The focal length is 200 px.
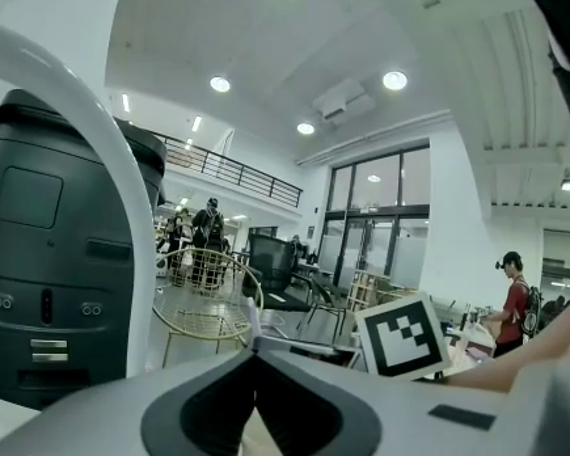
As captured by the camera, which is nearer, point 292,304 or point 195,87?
point 292,304

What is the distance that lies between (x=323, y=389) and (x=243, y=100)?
6434 mm

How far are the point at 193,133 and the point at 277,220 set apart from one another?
3.994m

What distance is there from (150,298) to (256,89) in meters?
6.088

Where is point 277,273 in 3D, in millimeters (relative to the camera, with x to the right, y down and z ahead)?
(-72, 442, 1898)

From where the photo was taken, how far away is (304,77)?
14.461 ft

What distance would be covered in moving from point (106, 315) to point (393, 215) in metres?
5.576

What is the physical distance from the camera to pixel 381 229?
16.694 feet

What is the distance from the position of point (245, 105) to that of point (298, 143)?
220.9cm

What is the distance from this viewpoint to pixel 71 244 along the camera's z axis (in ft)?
0.993

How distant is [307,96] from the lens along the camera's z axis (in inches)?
194.74

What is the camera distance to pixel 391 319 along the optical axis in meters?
0.146

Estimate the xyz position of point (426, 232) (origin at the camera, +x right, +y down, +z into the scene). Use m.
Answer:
(3.291, 0.030, 4.232)

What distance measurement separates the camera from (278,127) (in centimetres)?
624.8

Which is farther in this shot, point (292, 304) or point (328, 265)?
point (328, 265)

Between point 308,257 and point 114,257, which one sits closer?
point 114,257

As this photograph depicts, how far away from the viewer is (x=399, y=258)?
454.0cm

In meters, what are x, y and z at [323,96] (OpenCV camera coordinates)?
(1.047, -3.409, 4.775)

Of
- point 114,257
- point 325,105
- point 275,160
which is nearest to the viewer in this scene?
point 114,257

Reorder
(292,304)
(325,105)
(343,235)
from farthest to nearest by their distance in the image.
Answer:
(343,235) > (325,105) > (292,304)

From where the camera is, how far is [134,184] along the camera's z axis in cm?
8.7

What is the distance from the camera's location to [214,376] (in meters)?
0.065

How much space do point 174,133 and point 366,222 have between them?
20.020 feet
